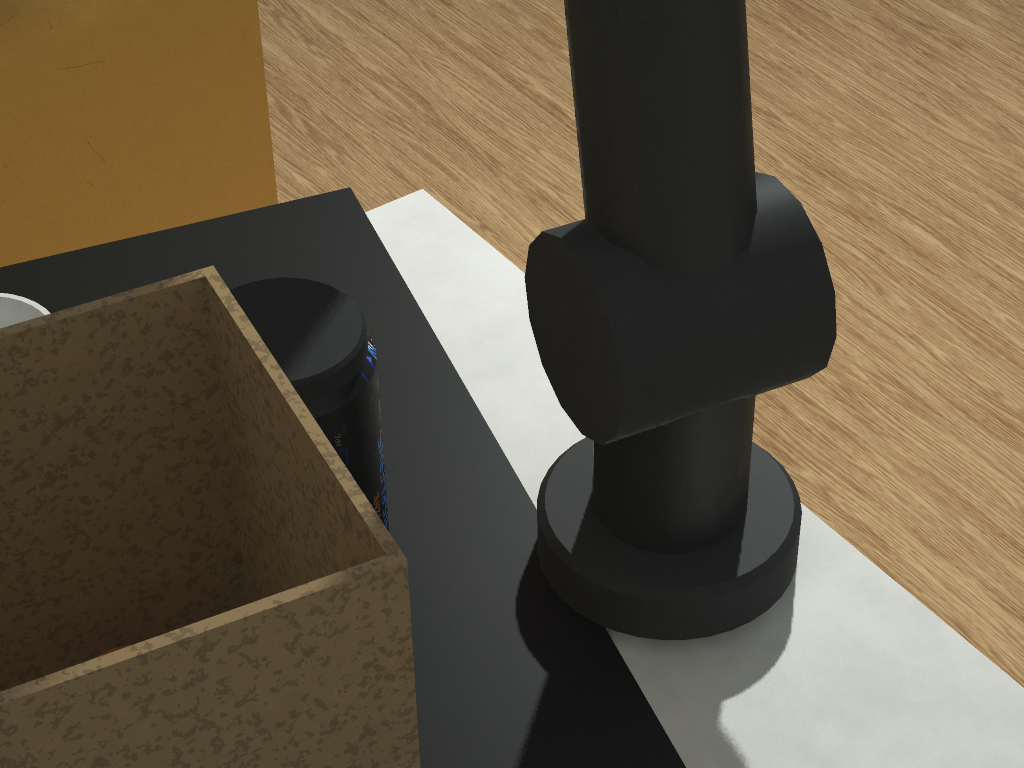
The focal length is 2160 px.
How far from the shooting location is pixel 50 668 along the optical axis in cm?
100.6

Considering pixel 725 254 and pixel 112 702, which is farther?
pixel 725 254

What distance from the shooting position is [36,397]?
0.910m

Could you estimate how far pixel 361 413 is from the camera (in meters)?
1.006

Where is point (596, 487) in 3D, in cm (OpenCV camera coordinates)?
(4.1, 5.1, 105.3)

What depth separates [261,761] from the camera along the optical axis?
810mm

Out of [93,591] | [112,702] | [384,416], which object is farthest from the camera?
[384,416]

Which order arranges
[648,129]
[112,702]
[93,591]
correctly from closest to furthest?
[112,702]
[648,129]
[93,591]

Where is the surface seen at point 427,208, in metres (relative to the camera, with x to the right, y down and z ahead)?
(-0.052, -0.108, 1.329)

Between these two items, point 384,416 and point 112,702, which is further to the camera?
point 384,416

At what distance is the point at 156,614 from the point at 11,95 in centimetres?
50.1

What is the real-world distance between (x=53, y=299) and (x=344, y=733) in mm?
519

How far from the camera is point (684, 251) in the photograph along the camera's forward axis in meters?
0.939

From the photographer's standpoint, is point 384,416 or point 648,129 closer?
point 648,129

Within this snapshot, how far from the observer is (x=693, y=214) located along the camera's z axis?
3.058 ft

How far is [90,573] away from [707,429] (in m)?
0.290

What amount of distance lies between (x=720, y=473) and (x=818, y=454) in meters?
1.391

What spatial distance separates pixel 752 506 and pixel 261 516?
0.256 meters

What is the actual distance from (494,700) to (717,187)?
0.884 feet

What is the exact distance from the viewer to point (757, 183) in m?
0.983

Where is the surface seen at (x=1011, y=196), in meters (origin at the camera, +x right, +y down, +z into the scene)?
(0.639, -0.240, 2.760)

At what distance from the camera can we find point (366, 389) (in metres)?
1.003

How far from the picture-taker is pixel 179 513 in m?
0.987
